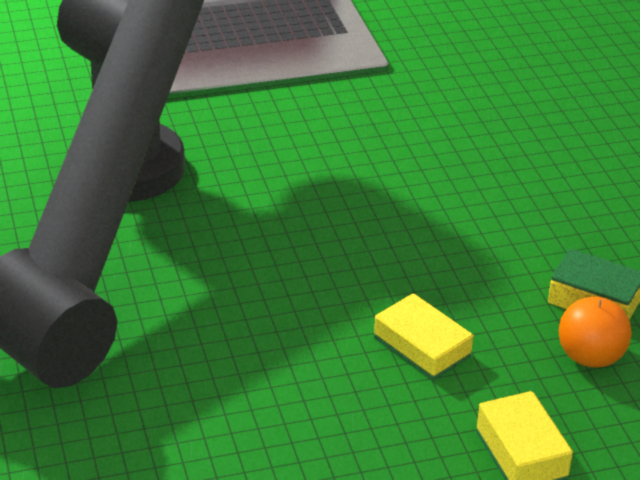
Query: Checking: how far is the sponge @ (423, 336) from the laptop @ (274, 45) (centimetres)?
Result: 64
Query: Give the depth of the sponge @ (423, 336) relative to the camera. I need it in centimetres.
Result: 168
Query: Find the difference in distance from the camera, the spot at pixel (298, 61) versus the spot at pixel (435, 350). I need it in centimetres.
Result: 48
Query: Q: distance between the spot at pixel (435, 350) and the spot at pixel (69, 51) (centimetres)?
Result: 77
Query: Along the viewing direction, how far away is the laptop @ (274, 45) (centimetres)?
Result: 217
